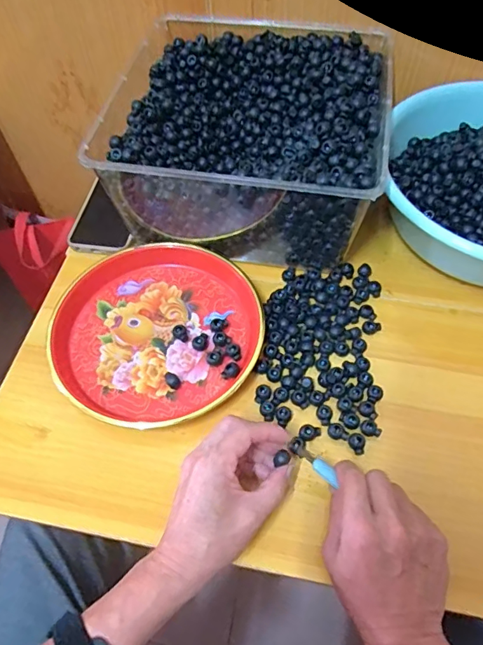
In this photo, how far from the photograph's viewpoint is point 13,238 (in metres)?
0.82

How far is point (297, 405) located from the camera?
18.30 inches

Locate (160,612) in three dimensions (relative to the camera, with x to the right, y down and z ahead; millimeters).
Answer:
(-57, 204, 337)

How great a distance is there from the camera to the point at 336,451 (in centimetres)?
44.6

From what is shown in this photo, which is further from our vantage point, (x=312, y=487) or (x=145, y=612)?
(x=312, y=487)

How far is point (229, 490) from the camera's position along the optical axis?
0.36 meters

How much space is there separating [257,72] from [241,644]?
0.82m

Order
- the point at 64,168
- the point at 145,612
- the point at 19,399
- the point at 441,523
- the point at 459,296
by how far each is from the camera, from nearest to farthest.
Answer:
the point at 145,612, the point at 441,523, the point at 19,399, the point at 459,296, the point at 64,168

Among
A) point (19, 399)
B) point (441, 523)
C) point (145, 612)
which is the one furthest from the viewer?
point (19, 399)

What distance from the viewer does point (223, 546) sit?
359mm

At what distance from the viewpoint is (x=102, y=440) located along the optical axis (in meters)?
0.46

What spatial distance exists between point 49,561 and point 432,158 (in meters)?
0.60

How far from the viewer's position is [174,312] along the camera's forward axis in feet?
1.72

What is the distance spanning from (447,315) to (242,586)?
55.8 centimetres

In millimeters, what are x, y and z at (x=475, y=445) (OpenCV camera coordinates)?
(214, 113, 439)

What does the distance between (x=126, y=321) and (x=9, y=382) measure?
0.433 ft

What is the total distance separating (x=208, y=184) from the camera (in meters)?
0.46

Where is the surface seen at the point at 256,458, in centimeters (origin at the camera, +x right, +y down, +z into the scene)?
(1.3, 12.0, 42.2)

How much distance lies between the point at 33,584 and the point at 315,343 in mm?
387

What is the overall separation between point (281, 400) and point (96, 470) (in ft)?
0.61

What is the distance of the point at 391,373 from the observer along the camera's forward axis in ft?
1.58

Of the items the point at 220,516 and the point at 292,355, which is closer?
the point at 220,516
